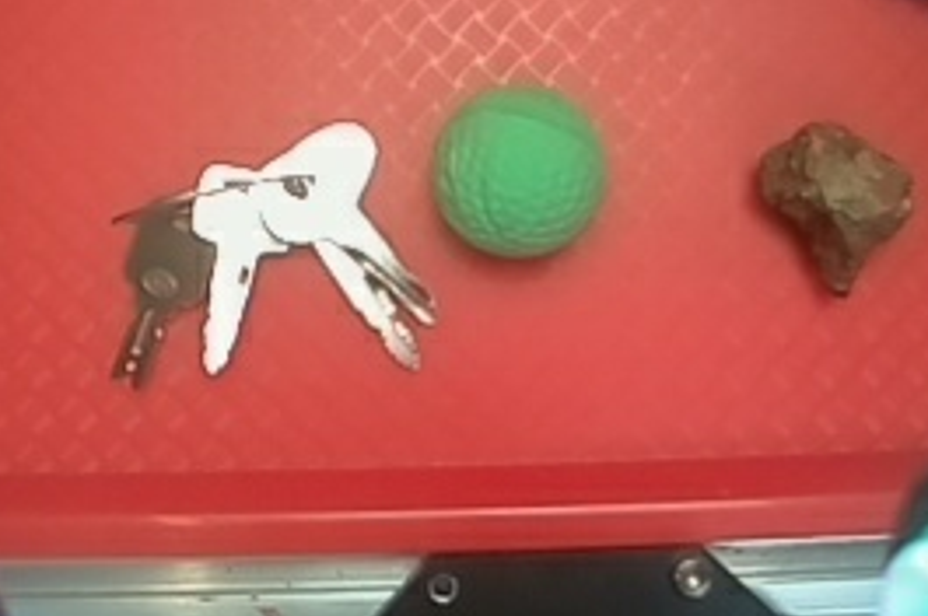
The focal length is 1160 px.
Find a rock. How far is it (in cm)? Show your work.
Location: (838, 201)
Opposite edges: (780, 145), (882, 246)
Apparent size = √((882 - 780)² + (246 - 145)²) = 144 px
Real size ≈ 3.5 cm
Depth = focal length · real size / apparent size = 1160 · 3.5 / 144 = 28.2 cm
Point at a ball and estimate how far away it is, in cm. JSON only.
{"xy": [523, 169], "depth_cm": 25.8}
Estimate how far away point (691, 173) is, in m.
0.292
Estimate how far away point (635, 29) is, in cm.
29.5
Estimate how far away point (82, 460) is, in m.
0.285
